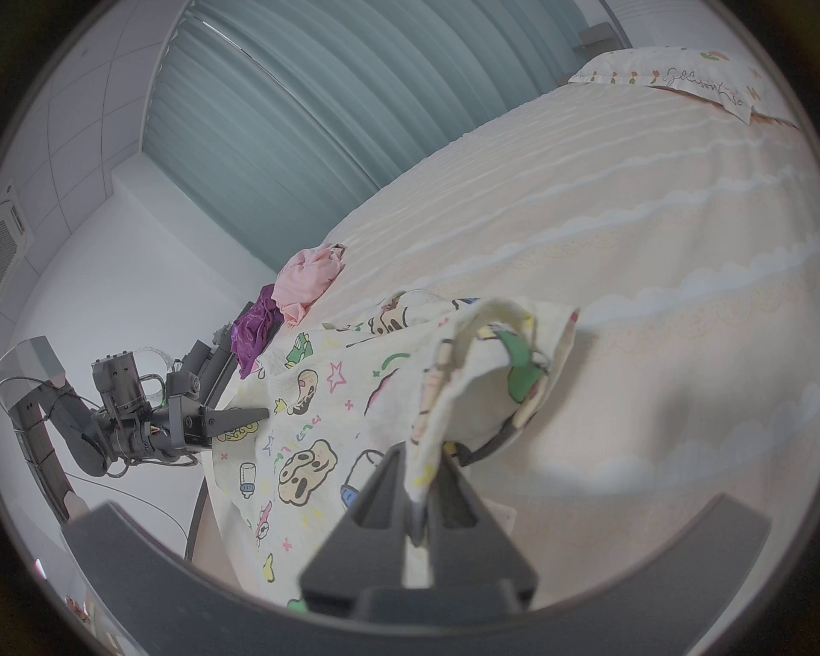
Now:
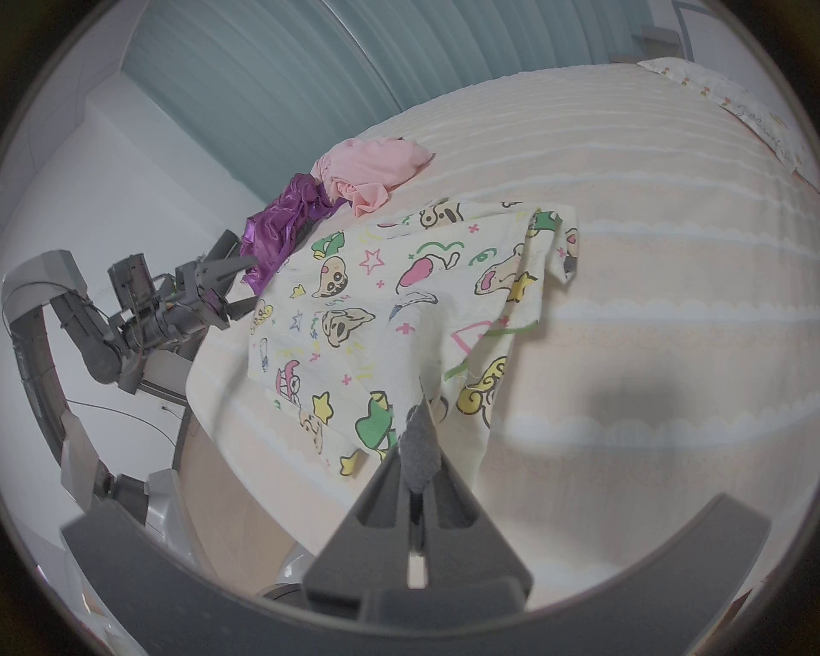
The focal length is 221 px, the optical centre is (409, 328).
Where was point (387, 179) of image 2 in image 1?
[305, 298]
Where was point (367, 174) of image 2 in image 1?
[293, 296]
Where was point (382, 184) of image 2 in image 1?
[300, 303]
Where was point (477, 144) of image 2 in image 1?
[361, 257]
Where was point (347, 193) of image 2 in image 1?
[282, 311]
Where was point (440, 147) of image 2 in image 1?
[349, 258]
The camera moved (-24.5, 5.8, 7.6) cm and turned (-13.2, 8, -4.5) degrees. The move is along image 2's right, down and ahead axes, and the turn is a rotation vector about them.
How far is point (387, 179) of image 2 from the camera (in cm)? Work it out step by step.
Match in image 1: (305, 298)
Lens distortion: too large to triangulate
Estimated depth ≈ 31.8 cm
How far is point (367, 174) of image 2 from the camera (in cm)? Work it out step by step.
Match in image 1: (293, 296)
Lens distortion: too large to triangulate
Estimated depth ≈ 31.3 cm
